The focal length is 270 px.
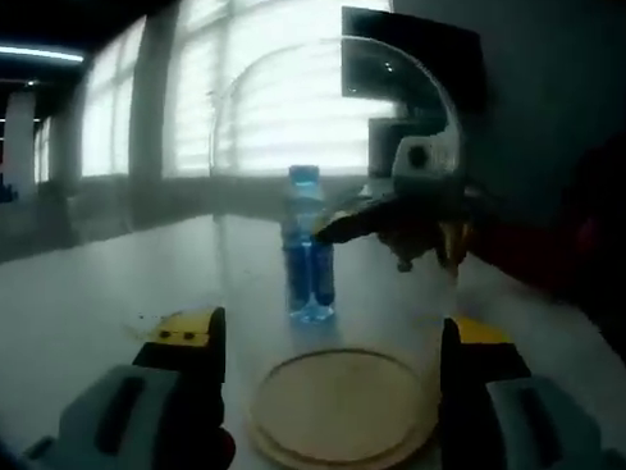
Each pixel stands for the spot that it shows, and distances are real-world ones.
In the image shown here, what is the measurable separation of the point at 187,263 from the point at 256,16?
172.9cm

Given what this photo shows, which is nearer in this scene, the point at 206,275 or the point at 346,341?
the point at 346,341

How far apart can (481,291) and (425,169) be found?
266 millimetres

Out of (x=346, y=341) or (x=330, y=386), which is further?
(x=346, y=341)

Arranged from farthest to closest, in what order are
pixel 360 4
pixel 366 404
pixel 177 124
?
pixel 177 124 → pixel 360 4 → pixel 366 404

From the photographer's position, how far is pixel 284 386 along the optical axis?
0.23 meters

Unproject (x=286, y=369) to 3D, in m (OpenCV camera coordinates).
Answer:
(-0.029, 0.139, 0.253)

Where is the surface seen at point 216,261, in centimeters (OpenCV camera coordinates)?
(-22.9, 6.8, 61.9)

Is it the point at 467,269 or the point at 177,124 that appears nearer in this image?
the point at 467,269

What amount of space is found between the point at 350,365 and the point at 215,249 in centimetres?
56.6

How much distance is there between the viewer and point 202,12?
5.213 feet

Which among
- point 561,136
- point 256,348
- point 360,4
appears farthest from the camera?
point 360,4

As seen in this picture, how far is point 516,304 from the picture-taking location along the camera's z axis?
0.33 metres

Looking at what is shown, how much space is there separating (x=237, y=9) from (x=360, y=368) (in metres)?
2.22

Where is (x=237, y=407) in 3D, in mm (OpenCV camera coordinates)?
(-72, 161, 206)

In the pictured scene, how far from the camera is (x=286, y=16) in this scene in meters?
1.29

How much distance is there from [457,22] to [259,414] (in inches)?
60.53

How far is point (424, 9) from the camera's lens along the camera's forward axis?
926 mm

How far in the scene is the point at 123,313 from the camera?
0.35 m

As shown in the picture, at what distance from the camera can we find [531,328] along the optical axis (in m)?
0.26

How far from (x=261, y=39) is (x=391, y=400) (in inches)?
74.33

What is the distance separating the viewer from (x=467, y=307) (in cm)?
35.3

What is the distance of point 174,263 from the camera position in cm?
59.9
